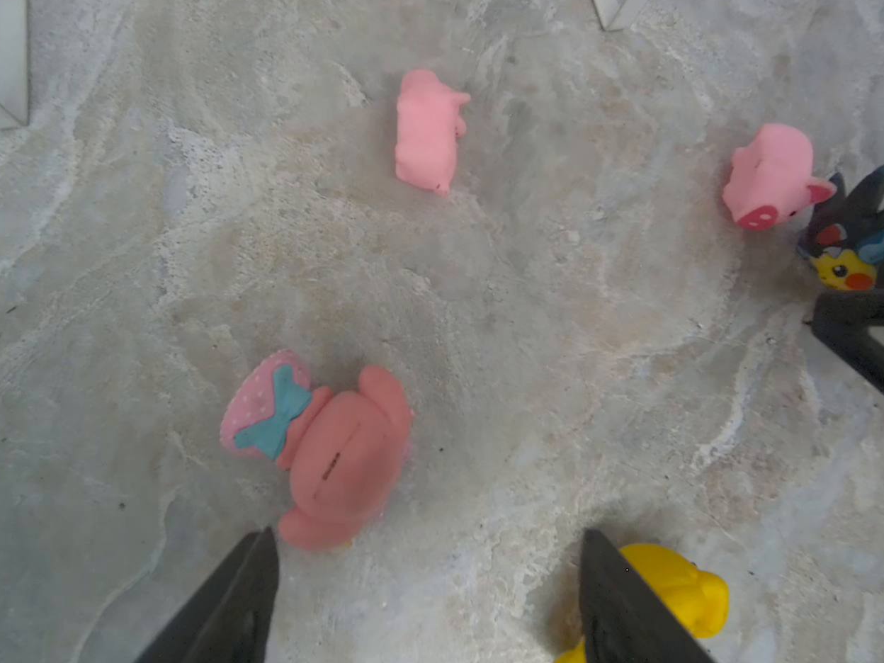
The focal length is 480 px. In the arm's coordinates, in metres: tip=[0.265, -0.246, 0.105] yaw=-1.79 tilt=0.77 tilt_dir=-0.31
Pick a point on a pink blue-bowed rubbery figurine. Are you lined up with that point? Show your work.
Pink blue-bowed rubbery figurine: pixel (345, 457)
Spot straight below the gripper: (404, 493)
Offset right in the image ≈ -0.021 m
Offset up in the image ≈ 0.014 m
Image right, in the arm's axes = (cos(yaw), sin(yaw)) = (cos(-1.79), sin(-1.79)) = (-0.217, -0.976)
Image up, in the arm's axes = (-sin(yaw), cos(yaw)) = (0.976, -0.217)
Move = offset right · image right + offset up · image up = -0.021 · (-0.217, -0.976) + 0.014 · (0.976, -0.217) = (0.018, 0.017) m
New position = tip + move = (0.265, -0.246) + (0.018, 0.017) = (0.283, -0.229) m
Length of the move = √(0.018² + 0.017²) = 0.025 m
Lined up (within 0.02 m)? 0.025 ≥ 0.02, so no
